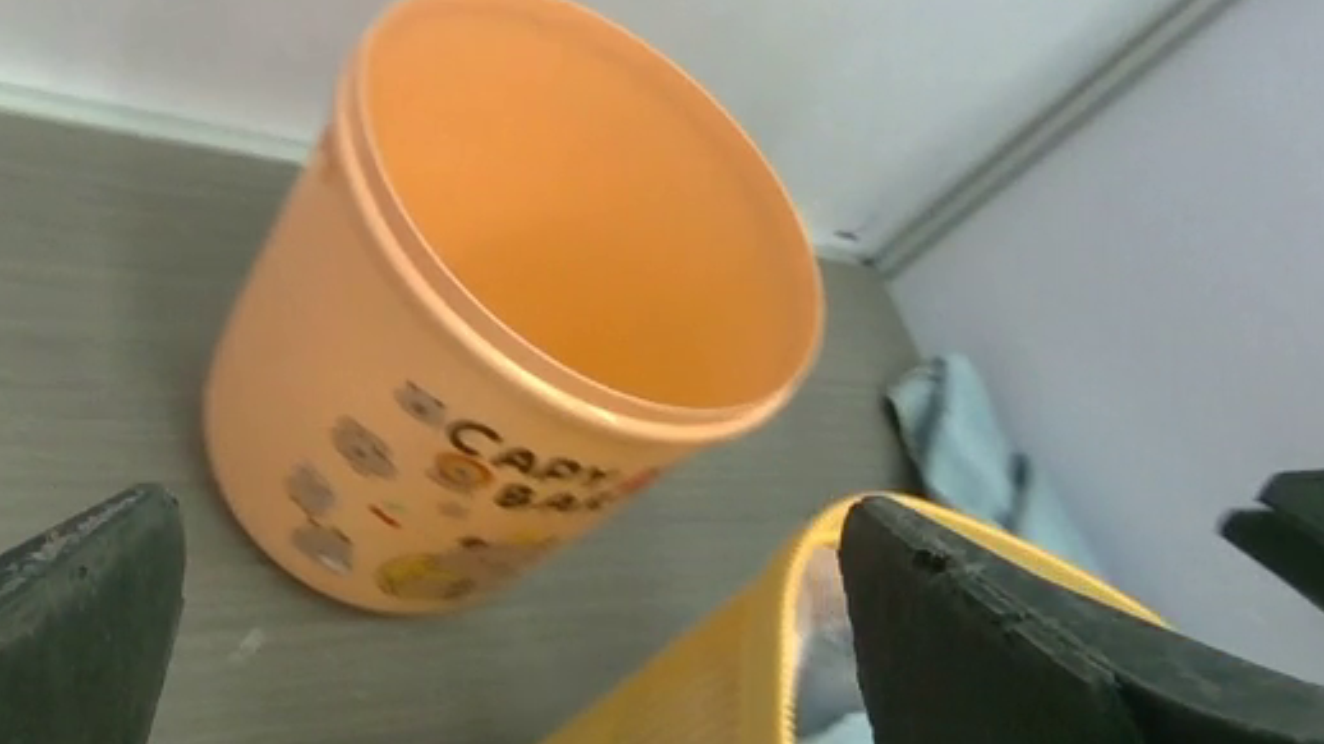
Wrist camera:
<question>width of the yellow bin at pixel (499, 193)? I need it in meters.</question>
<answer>around 0.210m</answer>
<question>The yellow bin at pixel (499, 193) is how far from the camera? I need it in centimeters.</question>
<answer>around 61.1cm</answer>
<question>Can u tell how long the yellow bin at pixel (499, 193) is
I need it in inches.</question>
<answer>around 12.1in</answer>
